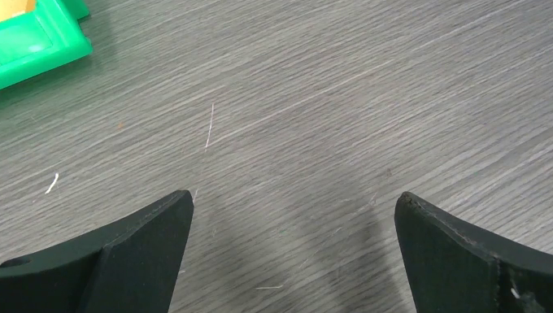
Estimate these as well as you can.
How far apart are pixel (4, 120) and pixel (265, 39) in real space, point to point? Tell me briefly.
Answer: About 17 cm, straight-line.
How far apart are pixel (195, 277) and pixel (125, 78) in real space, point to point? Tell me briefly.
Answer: About 13 cm, straight-line.
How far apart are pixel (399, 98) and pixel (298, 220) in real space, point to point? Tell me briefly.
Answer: About 9 cm, straight-line.
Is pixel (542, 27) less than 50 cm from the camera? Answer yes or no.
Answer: yes
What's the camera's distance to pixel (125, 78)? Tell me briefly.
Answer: Looks like 23 cm.
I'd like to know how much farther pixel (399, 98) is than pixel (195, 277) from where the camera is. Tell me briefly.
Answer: Close to 3 cm.
